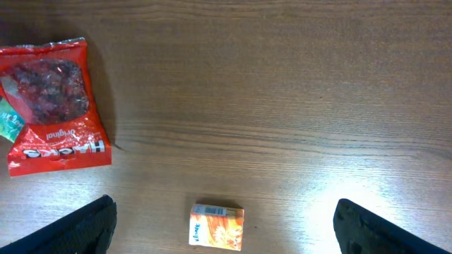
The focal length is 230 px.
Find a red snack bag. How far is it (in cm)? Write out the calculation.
Location: (61, 142)
Edges: (45, 44), (61, 169)
Size in the image = sqrt((61 - 45)^2 + (169 - 44)^2) = 126 px
Actual size ≈ 15.7 cm
Depth = focal length * actual size / size in the image = 230 * 15.7 / 126 = 28.7 cm
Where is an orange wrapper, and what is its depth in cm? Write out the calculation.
Location: (215, 221)
Edges: (190, 224), (242, 230)
Size in the image = sqrt((242 - 190)^2 + (230 - 224)^2) = 52 px
Actual size ≈ 7.2 cm
Depth = focal length * actual size / size in the image = 230 * 7.2 / 52 = 31.8 cm
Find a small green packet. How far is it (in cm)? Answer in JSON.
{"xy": [11, 121], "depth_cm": 29.8}
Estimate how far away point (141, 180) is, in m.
0.335
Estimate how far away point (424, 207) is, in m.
0.307
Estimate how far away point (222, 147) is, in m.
0.312
